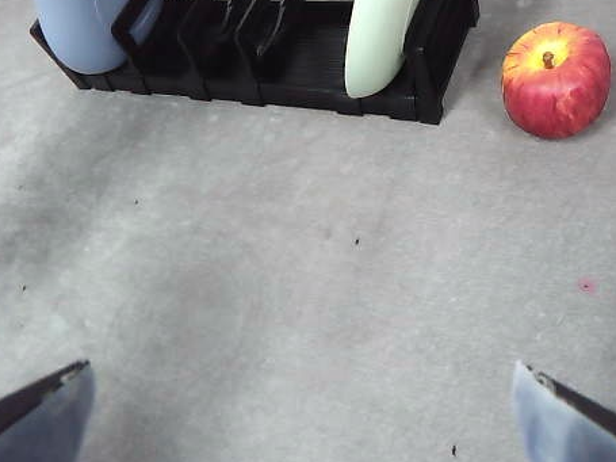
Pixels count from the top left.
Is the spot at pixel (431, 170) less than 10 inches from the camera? no
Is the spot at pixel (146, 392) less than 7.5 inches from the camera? no
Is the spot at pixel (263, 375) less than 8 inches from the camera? no
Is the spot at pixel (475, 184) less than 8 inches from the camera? no
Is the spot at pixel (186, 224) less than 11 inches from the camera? no
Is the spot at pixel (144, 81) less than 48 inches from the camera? yes
